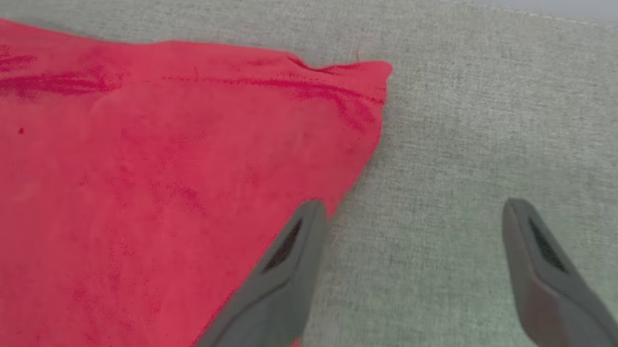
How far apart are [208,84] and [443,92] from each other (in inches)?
4.46

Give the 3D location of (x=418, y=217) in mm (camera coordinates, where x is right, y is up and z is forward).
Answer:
(48, -20, 190)

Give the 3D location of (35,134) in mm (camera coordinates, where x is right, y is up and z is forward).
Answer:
(-121, 18, 221)

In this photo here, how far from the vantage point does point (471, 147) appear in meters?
0.197

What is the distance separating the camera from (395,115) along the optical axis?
20.5 centimetres

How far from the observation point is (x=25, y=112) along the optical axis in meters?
0.225

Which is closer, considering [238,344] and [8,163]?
[238,344]

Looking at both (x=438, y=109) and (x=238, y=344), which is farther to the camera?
(x=438, y=109)

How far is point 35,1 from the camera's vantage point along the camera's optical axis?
24.2 centimetres

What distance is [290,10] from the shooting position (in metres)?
0.214

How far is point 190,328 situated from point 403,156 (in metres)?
0.111

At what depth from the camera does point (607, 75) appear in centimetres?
19.8

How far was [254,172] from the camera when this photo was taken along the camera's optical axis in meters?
0.203

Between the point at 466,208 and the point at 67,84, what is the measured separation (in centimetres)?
19.7

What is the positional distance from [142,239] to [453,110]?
14.9 centimetres

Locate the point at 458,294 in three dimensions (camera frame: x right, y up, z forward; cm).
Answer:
(6.3, -5.2, 18.1)

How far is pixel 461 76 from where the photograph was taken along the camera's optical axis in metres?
0.206

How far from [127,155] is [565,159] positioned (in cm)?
20.3

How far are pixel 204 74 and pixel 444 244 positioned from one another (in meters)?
0.139

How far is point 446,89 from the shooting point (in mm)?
205

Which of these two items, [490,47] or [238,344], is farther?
[490,47]
